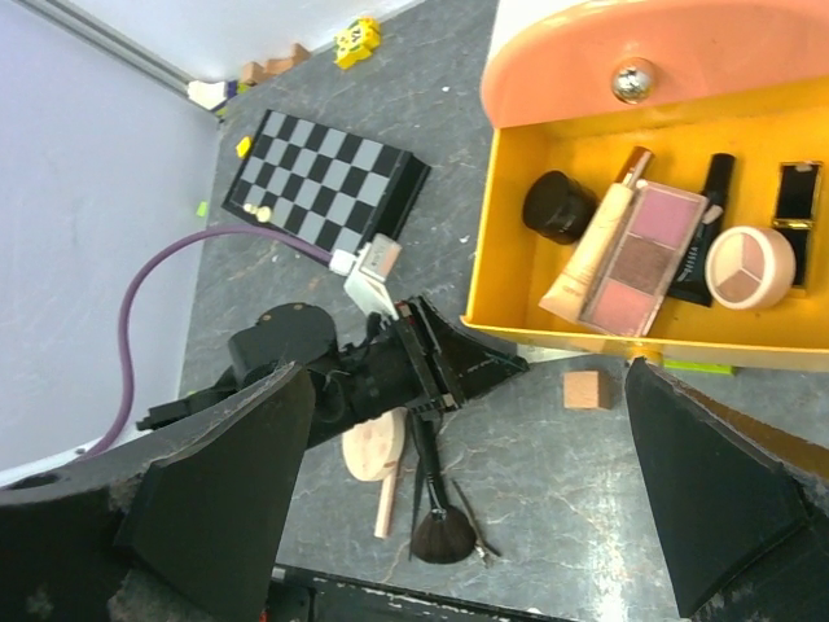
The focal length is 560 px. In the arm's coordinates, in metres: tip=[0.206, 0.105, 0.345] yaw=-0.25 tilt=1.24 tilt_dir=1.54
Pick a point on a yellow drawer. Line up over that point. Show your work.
Yellow drawer: pixel (794, 122)
Where the gripper would land: (712, 442)
Gap right in the picture ~ 0.090 m
Gap up in the picture ~ 0.186 m
Picture right, in the arm's axes = (cos(yaw), sin(yaw)) = (cos(-0.25), sin(-0.25)) = (0.969, -0.247)
Picture up, in the arm's axes = (-sin(yaw), cos(yaw)) = (0.247, 0.969)
Move = gap right * picture right + gap up * picture up = 0.090 * (0.969, -0.247) + 0.186 * (0.247, 0.969) = (0.133, 0.158) m
New position = tip + move = (0.206, 0.105) + (0.133, 0.158) = (0.339, 0.263) m
Length of the move = sqrt(0.133**2 + 0.158**2) = 0.207 m
Lined up already (within 0.02 m)? 0.207 >= 0.02, so no
